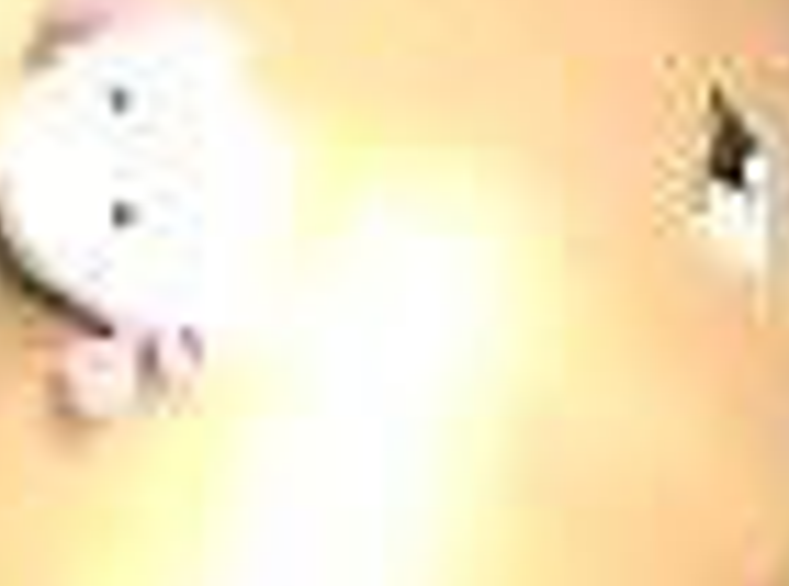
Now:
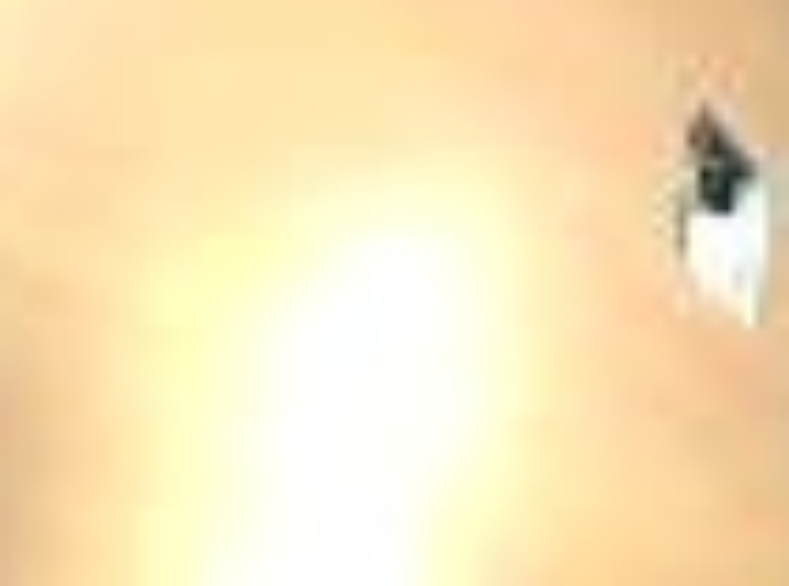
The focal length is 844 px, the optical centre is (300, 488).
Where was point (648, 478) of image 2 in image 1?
[665, 418]
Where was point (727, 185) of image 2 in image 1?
[736, 165]
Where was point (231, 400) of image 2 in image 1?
[321, 294]
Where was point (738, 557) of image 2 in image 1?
[742, 504]
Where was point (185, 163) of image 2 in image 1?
[289, 82]
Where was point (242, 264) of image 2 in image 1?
[333, 176]
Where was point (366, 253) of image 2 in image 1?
[434, 180]
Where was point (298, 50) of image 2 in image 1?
out of view
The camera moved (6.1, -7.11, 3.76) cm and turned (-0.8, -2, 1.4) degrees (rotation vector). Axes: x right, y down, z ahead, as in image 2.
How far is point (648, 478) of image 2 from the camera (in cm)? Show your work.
In image 1: (665, 418)
Lens distortion: too large to triangulate
Depth by eye ≈ 65.6 cm
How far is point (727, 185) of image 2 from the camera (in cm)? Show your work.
In image 1: (736, 165)
Lens distortion: too large to triangulate
Depth by eye ≈ 71.1 cm
